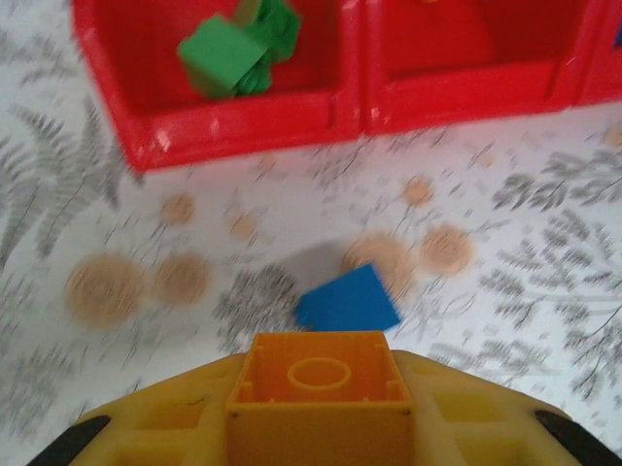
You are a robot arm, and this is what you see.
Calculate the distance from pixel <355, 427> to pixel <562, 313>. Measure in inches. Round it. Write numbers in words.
eight inches
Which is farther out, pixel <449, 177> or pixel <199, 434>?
pixel <449, 177>
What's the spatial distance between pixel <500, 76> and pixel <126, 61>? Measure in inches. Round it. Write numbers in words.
seven inches
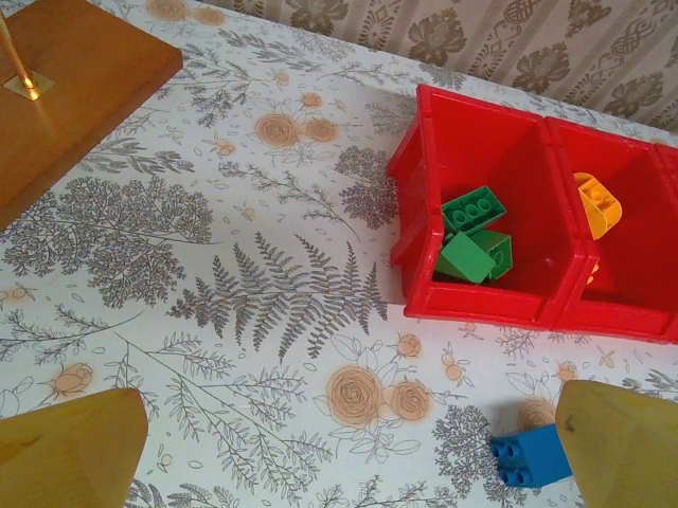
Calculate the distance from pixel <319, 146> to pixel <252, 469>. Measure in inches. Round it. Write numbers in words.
eleven inches
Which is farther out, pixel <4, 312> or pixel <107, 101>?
pixel <107, 101>
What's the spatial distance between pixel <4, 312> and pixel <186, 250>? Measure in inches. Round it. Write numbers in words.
four inches
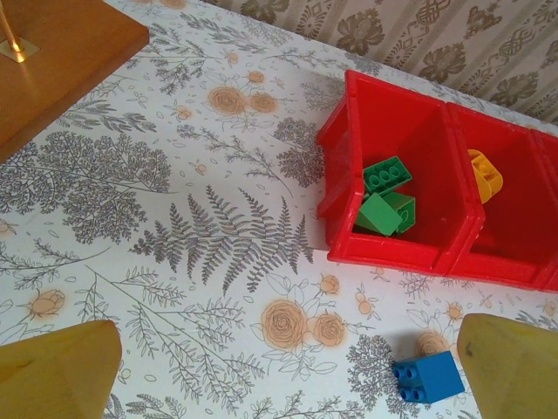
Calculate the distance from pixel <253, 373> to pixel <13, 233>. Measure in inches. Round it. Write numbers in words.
eight inches
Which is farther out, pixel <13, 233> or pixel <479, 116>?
pixel <479, 116>
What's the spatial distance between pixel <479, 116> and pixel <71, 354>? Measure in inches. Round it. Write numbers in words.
sixteen inches
